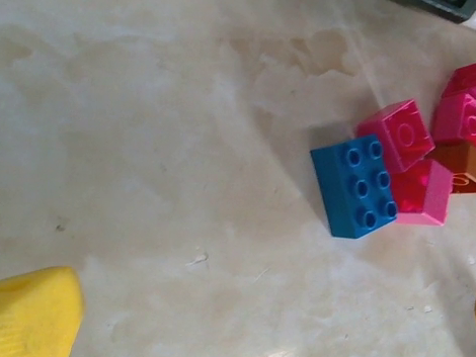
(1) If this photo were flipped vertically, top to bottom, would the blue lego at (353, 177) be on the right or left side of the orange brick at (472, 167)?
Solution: Left.
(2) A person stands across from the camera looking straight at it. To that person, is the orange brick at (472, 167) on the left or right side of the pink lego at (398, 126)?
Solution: Left.
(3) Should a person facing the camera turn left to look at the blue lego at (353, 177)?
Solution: Yes.
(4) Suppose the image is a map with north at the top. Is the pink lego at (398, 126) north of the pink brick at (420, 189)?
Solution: Yes.
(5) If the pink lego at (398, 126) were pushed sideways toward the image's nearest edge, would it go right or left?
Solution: Right.
